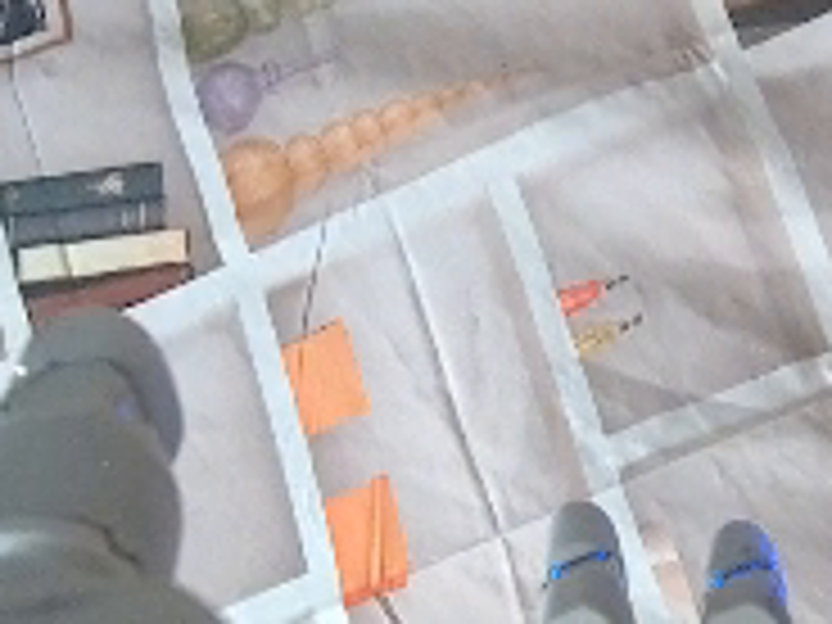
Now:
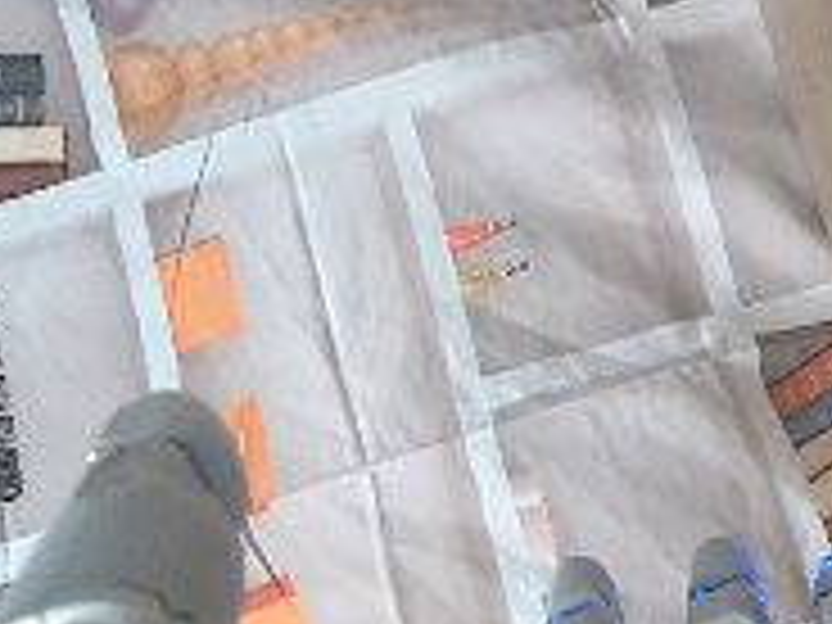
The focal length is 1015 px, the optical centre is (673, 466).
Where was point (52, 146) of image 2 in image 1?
[175, 248]
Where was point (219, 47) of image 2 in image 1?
[326, 135]
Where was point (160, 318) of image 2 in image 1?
[288, 404]
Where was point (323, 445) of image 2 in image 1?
[455, 517]
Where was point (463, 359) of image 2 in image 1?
[585, 419]
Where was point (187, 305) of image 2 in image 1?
[313, 389]
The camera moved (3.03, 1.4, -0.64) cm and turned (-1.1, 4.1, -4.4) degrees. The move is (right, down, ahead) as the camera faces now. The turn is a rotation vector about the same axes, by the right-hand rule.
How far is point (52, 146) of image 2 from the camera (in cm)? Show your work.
Same point in image 1: (175, 248)
Lens distortion: small, but non-square pixels can throw off triangulation
Depth ≈ 57.3 cm
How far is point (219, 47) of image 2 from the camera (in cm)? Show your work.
Same point in image 1: (326, 135)
Lens distortion: small, but non-square pixels can throw off triangulation
Depth ≈ 57.9 cm
